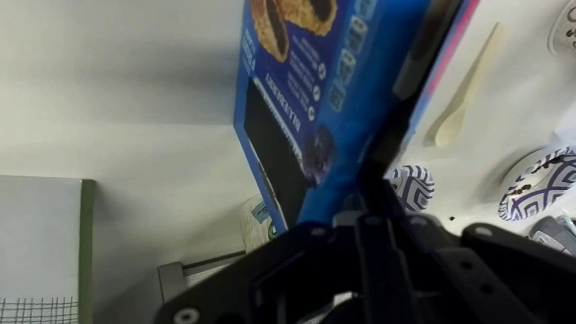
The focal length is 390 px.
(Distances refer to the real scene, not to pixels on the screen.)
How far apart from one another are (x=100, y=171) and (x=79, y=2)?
0.133 meters

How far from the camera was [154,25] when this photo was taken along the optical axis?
0.246 metres

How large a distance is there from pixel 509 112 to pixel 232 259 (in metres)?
0.369

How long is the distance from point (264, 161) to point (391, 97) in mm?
119

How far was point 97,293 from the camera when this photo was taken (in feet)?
1.362

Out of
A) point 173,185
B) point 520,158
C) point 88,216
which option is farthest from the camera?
point 520,158

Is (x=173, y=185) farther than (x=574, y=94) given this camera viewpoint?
No

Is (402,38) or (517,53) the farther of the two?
(517,53)

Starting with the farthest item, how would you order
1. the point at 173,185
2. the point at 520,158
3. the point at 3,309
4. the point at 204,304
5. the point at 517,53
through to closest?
the point at 520,158
the point at 517,53
the point at 173,185
the point at 3,309
the point at 204,304

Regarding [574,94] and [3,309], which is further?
[574,94]

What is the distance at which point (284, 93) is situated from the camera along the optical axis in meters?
0.200

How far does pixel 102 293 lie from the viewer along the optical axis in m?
0.418

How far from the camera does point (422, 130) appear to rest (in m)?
0.421

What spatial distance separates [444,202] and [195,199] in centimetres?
37.0

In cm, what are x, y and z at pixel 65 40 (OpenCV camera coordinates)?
(-13.1, -7.2, 23.5)

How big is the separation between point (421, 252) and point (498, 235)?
0.027 m

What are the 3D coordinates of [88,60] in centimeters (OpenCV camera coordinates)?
(-12.4, -6.3, 24.7)

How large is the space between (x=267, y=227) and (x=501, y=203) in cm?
39.8

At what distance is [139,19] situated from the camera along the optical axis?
24.1 centimetres

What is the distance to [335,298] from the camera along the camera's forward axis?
0.410 ft

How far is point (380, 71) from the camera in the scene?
0.132m

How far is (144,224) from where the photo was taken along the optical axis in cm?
36.8

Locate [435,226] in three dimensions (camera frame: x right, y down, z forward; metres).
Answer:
(0.048, 0.021, 0.125)
